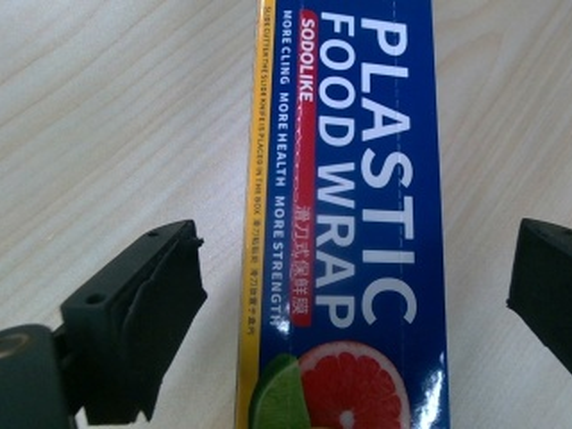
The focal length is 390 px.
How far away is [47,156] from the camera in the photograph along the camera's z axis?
0.500 ft

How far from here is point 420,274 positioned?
0.312ft

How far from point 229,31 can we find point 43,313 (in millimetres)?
129

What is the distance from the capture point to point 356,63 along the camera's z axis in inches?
4.17

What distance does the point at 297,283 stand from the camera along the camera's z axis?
0.307ft

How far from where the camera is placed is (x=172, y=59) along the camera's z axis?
16.2 centimetres

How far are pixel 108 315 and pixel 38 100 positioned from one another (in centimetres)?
13.0

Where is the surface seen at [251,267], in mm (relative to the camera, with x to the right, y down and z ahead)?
(-8, 13, 96)

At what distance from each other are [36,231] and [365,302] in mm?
123

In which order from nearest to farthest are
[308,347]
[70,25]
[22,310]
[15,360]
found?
[15,360]
[308,347]
[22,310]
[70,25]

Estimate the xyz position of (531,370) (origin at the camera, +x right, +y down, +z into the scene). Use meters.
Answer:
(0.096, 0.061, 0.143)

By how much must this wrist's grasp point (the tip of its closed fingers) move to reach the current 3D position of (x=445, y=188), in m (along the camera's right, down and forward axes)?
(0.047, -0.018, 0.044)

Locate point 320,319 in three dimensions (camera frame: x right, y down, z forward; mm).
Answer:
(8, 25, 92)

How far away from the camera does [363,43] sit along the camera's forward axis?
10.7cm

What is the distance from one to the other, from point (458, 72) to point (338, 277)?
125 millimetres

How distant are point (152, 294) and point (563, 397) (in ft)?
0.52

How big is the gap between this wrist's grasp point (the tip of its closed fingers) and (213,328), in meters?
0.06

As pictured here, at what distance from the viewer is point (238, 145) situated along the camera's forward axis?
0.16 m

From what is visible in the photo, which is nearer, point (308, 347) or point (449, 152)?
point (308, 347)

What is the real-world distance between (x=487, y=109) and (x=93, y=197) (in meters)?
0.17

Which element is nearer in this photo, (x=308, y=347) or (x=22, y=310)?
(x=308, y=347)

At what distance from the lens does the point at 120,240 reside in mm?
147

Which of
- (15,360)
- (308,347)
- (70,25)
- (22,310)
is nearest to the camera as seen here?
(15,360)

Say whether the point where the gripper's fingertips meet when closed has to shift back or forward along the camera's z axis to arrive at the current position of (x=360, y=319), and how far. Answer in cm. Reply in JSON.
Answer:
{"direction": "back", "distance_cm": 2.0}

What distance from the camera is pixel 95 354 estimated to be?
65 millimetres

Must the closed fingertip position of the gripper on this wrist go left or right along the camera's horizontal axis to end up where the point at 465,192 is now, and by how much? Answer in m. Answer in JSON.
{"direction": "right", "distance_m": 0.056}

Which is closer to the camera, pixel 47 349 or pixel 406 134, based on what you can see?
pixel 47 349
